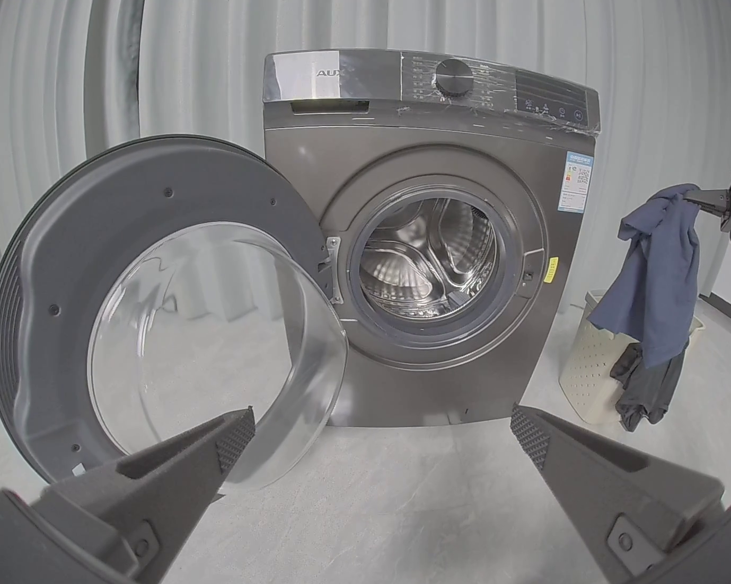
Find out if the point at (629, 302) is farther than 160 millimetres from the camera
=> Yes.
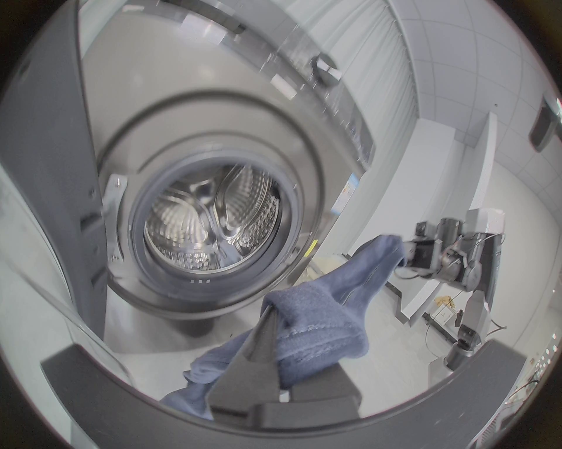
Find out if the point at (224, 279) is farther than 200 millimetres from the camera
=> Yes.
